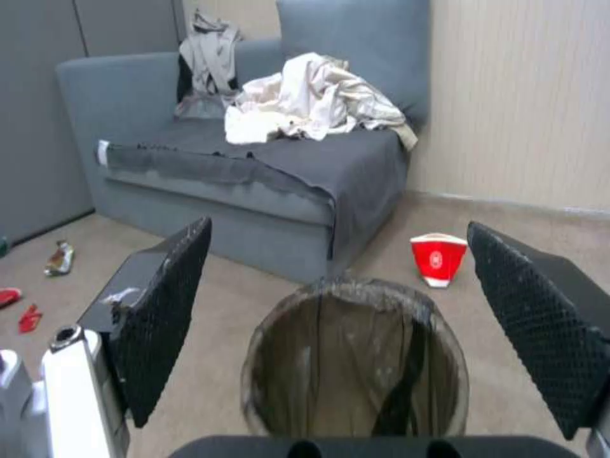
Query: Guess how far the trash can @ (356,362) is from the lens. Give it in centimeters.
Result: Its depth is about 47.3 cm.
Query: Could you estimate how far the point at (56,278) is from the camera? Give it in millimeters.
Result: I'd estimate 1114 mm.
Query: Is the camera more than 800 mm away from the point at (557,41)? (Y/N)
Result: Y.
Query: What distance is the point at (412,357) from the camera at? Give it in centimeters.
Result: About 42.2 cm.
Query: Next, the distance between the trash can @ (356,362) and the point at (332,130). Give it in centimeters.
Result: They're about 77.4 cm apart.
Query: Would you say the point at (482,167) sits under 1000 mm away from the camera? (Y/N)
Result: N.
